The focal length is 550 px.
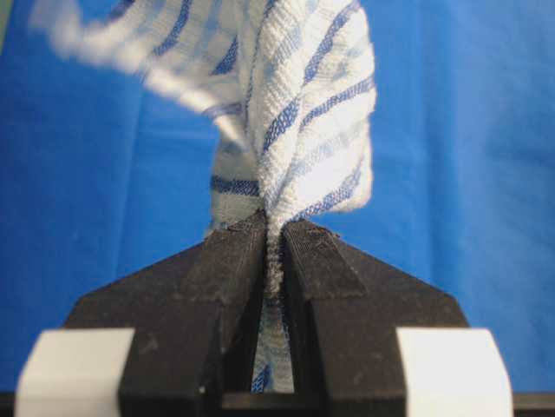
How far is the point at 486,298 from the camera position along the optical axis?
49.3 centimetres

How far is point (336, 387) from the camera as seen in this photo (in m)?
0.076

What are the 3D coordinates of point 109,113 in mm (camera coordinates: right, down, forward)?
(-159, -92, 555)

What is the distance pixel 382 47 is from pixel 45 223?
1.263ft

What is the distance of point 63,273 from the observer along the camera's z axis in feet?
1.656

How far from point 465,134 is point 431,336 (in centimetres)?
50.8

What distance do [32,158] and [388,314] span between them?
52.2 cm

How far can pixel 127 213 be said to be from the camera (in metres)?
0.522

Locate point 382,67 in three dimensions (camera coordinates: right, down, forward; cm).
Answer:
(12.0, -14.3, 57.6)

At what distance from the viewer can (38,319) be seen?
493 millimetres

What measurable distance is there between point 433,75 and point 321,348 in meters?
0.537

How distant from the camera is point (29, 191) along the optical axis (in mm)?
532

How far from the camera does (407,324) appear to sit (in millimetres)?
87

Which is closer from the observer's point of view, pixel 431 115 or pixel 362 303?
pixel 362 303

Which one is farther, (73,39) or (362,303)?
(73,39)

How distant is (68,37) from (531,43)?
1.614 ft

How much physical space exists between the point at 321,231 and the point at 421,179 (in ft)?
1.386

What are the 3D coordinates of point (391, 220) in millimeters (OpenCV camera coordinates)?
(117, 15, 521)

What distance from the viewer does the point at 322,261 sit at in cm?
11.3

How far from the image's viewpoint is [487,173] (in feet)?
1.754

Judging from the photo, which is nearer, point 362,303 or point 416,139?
point 362,303
